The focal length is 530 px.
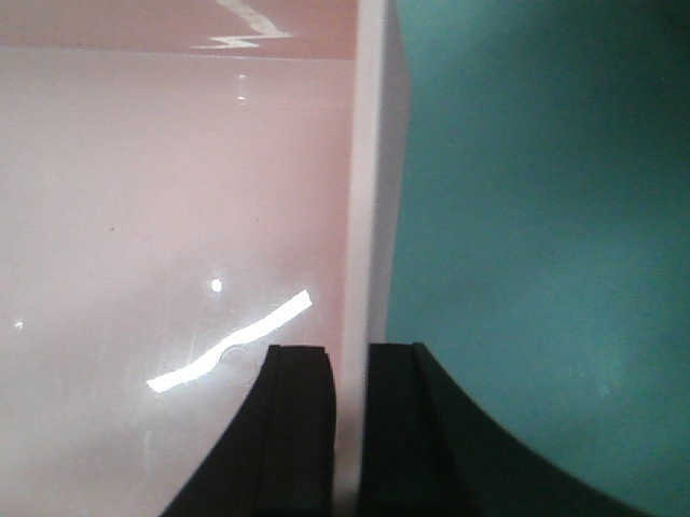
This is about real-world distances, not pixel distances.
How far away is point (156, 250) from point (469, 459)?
0.166 metres

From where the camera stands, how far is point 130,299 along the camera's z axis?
0.212m

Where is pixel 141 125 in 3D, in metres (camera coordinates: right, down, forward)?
(-0.079, -0.046, 0.212)

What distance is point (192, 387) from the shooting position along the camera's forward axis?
209mm

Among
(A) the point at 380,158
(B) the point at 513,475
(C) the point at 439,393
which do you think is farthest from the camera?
(A) the point at 380,158

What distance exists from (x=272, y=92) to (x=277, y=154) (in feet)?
0.080

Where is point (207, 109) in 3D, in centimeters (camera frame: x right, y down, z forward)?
(-5.2, -5.1, 20.8)

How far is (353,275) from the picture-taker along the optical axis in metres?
0.117

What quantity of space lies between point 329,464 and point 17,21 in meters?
0.208

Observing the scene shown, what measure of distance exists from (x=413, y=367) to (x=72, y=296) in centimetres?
16.8

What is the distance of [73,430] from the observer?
21.6cm

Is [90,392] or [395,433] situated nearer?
[395,433]

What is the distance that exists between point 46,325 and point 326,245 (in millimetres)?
121

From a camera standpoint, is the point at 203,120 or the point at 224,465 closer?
the point at 224,465

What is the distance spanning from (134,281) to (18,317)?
54mm

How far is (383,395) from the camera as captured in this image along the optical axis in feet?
0.308

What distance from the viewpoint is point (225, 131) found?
0.678ft

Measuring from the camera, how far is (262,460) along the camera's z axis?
3.01 inches

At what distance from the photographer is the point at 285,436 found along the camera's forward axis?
8.2 cm

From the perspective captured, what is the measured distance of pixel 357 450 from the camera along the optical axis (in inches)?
3.31

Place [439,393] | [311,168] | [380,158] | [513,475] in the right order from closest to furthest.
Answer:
1. [513,475]
2. [439,393]
3. [380,158]
4. [311,168]

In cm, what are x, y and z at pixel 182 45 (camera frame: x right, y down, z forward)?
(-6.1, -7.5, 20.4)

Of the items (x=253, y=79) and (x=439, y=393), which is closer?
(x=439, y=393)
